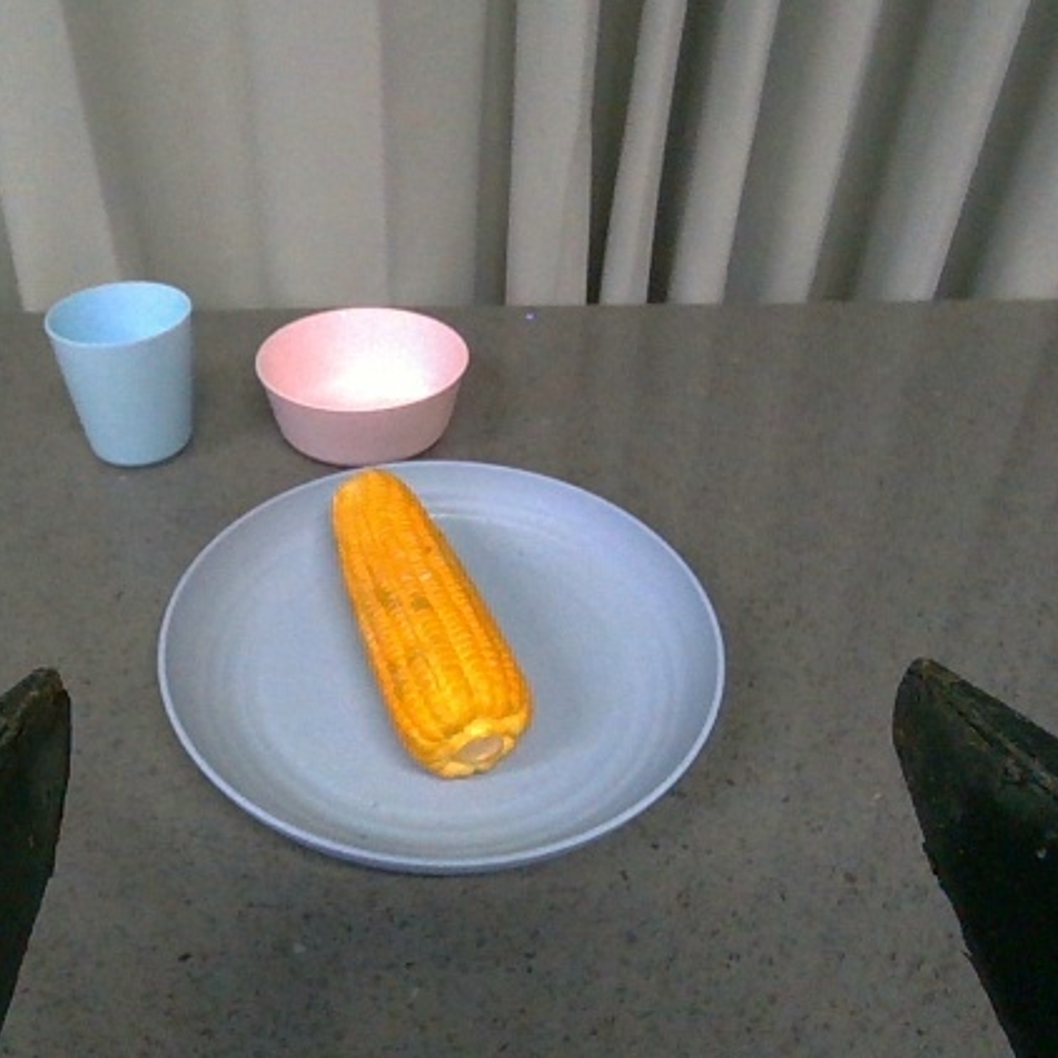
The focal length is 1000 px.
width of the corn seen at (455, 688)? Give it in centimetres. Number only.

4.9

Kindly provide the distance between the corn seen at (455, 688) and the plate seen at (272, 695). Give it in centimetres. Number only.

8.7

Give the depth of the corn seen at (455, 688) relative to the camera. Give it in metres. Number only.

0.352

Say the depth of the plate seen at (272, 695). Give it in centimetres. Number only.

40.0

